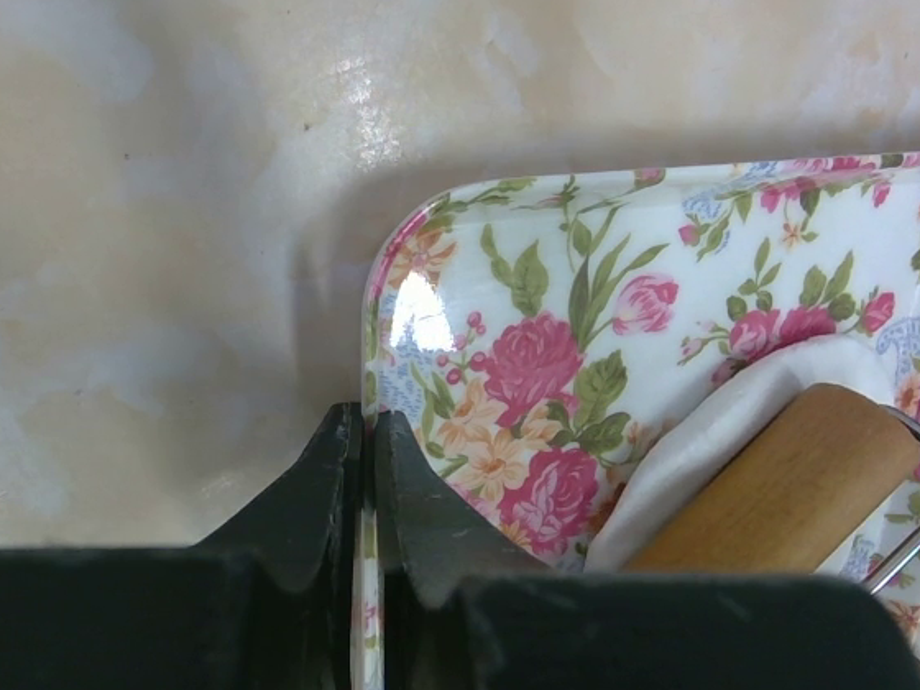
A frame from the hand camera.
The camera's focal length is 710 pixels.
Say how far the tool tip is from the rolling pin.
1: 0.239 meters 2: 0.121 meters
2
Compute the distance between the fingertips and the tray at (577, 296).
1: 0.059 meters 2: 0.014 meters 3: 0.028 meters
1
